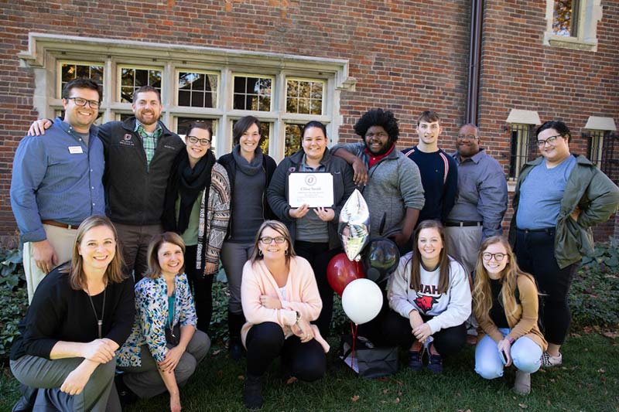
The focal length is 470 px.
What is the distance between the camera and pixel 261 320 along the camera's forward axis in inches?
123

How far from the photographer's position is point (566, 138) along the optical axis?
3.72m

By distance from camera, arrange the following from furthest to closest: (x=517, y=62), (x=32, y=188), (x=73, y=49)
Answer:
(x=517, y=62) > (x=73, y=49) > (x=32, y=188)

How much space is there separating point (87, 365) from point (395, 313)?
218 centimetres

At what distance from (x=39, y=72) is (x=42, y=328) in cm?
510

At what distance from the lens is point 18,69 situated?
6320 mm

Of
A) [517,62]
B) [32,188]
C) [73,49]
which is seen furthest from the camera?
[517,62]

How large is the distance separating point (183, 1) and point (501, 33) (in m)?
5.00

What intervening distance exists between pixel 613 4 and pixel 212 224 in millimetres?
8419

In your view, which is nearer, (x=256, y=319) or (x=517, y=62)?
(x=256, y=319)

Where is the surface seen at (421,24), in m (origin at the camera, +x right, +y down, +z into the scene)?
(1.79, -2.91, 7.47)

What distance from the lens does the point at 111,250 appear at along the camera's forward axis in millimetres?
2641

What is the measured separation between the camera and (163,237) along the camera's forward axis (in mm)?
3041

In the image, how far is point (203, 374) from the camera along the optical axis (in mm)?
3523

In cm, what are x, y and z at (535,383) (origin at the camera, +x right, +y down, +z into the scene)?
(172, 135, 356)

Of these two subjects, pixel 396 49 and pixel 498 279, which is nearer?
pixel 498 279

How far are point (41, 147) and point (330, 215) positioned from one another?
1982mm

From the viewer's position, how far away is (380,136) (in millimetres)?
3664

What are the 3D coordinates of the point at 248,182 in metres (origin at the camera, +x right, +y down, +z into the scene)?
(-0.48, -0.18, 3.66)

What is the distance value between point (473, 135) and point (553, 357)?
199cm

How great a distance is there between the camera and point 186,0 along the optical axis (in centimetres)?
662

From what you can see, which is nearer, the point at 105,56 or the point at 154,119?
the point at 154,119

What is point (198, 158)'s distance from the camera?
3.51 metres
